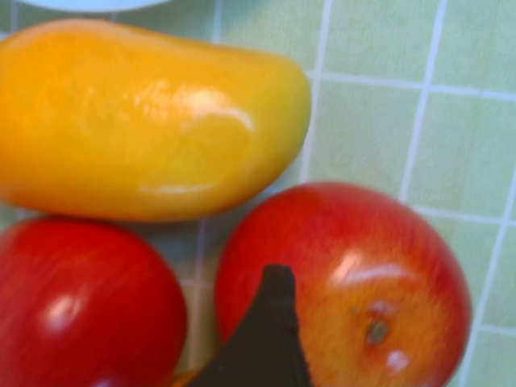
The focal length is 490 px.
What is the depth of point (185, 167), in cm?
14.5
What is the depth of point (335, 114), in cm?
18.6
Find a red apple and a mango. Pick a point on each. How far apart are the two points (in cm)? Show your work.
Red apple: at (384, 301), depth ≈ 13.4 cm
Mango: at (130, 122), depth ≈ 14.1 cm
Difference in the image plane ≈ 8.7 cm
Depth difference = 14.1 - 13.4 = 0.7 cm
Distance = sqrt(difference in the image plane^2 + depth difference^2) = sqrt(8.7^2 + 0.7^2) = 8.7 cm
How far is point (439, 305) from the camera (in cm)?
13.7
